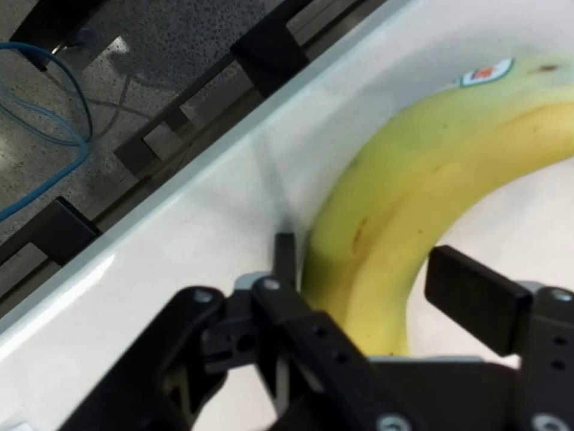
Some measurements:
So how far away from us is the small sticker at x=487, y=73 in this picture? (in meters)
0.145 m
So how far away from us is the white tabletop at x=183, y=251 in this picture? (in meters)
0.168 m
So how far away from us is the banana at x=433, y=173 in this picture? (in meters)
0.132 m
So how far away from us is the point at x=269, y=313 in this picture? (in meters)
0.110 m
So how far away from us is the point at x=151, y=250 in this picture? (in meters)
0.166 m
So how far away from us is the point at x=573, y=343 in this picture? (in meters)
0.093 m
